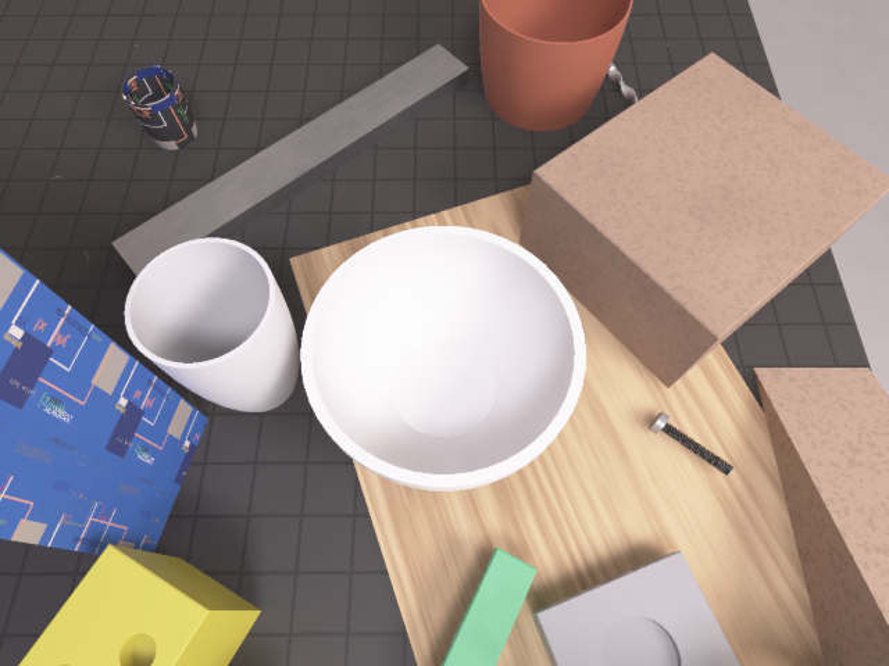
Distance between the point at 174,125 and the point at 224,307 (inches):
5.9 inches
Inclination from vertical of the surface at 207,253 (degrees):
0 degrees
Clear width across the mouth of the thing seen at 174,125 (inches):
1.2 inches
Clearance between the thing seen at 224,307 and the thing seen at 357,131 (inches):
2.5 inches
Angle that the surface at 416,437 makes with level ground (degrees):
37 degrees
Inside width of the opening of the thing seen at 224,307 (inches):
2.1 inches
